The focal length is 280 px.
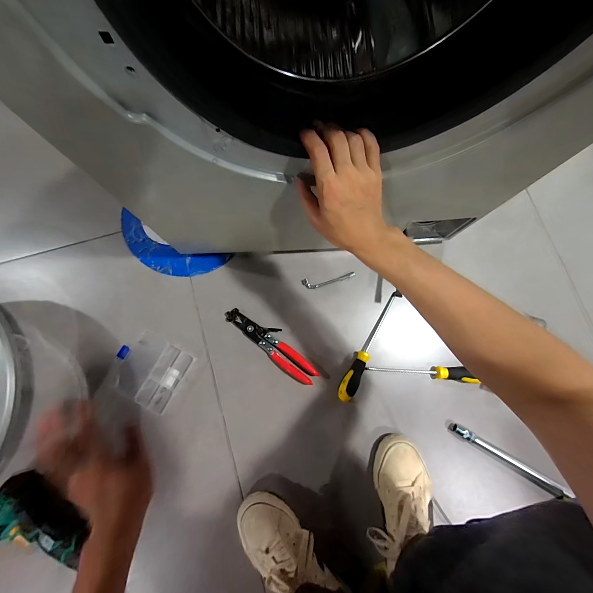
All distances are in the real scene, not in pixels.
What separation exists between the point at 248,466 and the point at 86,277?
517mm

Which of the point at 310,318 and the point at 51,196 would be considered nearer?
the point at 310,318

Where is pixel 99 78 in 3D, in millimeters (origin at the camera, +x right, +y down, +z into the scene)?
(-154, -170, 216)

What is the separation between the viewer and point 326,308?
593mm

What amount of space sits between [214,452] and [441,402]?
0.462 m

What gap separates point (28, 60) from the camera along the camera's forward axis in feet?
0.631

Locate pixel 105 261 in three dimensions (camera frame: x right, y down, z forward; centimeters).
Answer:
(-41.4, -7.6, 59.8)

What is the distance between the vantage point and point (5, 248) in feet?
2.015

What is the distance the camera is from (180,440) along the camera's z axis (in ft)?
1.759

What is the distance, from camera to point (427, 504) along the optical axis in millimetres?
479

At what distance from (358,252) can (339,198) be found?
6.6 cm

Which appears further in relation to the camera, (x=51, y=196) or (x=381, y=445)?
(x=51, y=196)

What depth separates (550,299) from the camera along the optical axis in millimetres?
580

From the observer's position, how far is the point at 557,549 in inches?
7.71

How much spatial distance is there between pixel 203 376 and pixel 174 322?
0.132 metres

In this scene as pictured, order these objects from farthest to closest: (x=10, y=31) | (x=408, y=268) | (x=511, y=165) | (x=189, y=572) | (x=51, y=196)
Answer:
(x=51, y=196) > (x=189, y=572) > (x=511, y=165) > (x=408, y=268) > (x=10, y=31)

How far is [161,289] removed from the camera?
0.597 metres

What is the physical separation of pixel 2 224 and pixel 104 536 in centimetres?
69.9

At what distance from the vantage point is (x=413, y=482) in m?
0.491

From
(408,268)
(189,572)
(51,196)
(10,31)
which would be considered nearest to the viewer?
(10,31)

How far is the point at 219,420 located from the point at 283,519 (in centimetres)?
20.6

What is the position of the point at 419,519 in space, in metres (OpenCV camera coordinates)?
(0.207, 0.375, 0.465)

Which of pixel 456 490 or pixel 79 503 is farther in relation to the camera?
pixel 456 490
